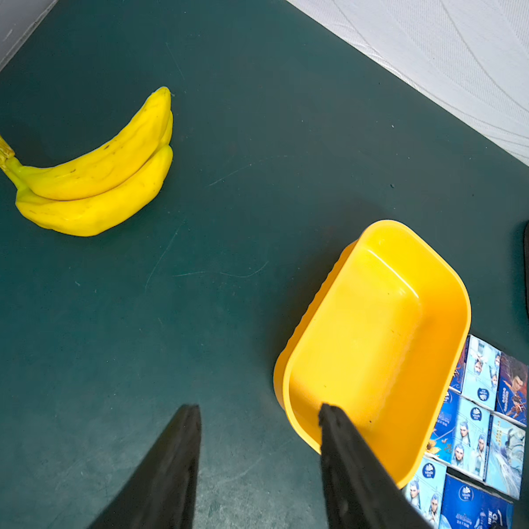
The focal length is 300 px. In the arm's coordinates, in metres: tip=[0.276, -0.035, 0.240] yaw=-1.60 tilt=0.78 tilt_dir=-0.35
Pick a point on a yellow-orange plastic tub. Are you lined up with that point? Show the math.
Yellow-orange plastic tub: at (370, 357)
Going straight down, the gripper lands at: (197, 369)
Error right in the image ~ 0.203 m
Error up in the image ~ 0.007 m
Image right, in the arm's axes = (cos(yaw), sin(yaw)) = (cos(-1.60), sin(-1.60)) = (-0.029, -1.000)
Image up, in the arm's axes = (-sin(yaw), cos(yaw)) = (1.000, -0.029)
Move = error right * image right + error up * image up = 0.203 * (-0.029, -1.000) + 0.007 * (1.000, -0.029) = (0.001, -0.203) m
New position = tip + move = (0.276, -0.035) + (0.001, -0.203) = (0.277, -0.238) m
Length of the move = sqrt(0.001**2 + (-0.203)**2) = 0.203 m
Lined up (within 0.02 m)? 0.203 >= 0.02, so no
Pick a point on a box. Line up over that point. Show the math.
Box: at (502, 478)
Going straight down, the gripper lands at: (197, 369)
Error right in the image ~ 0.371 m
Error up in the image ~ -0.129 m
Image right, in the arm's axes = (cos(yaw), sin(yaw)) = (cos(-1.60), sin(-1.60)) = (-0.029, -1.000)
Image up, in the arm's axes = (-sin(yaw), cos(yaw)) = (1.000, -0.029)
Move = error right * image right + error up * image up = 0.371 * (-0.029, -1.000) + (-0.129) * (1.000, -0.029) = (-0.140, -0.367) m
New position = tip + move = (0.276, -0.035) + (-0.140, -0.367) = (0.136, -0.402) m
Length of the move = sqrt((-0.140)**2 + (-0.367)**2) = 0.393 m
Lined up already (within 0.02 m)? 0.393 >= 0.02, so no
